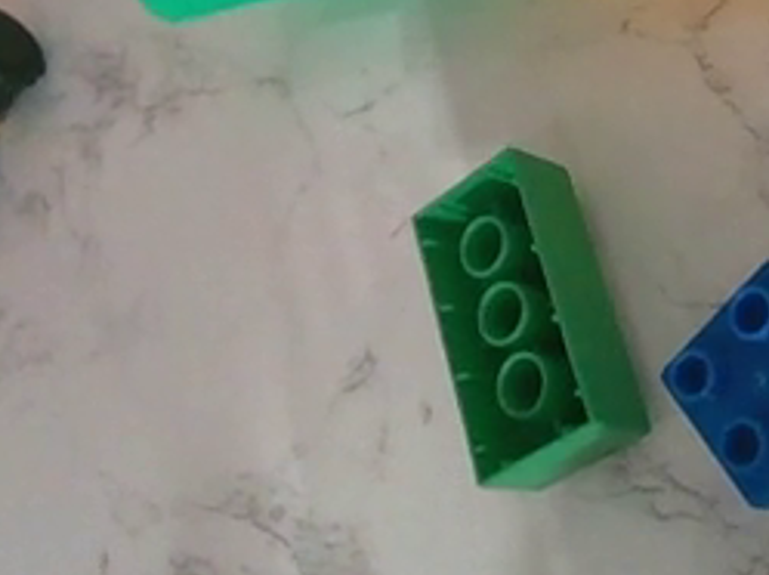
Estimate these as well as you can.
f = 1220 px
With an aperture of 0.025 metres, is the gripper wide enough for the green brick located at (548, 394)? Answer: no
left or right: which way should the green brick located at (548, 394) move to be centred horizontally in the shot? Answer: left
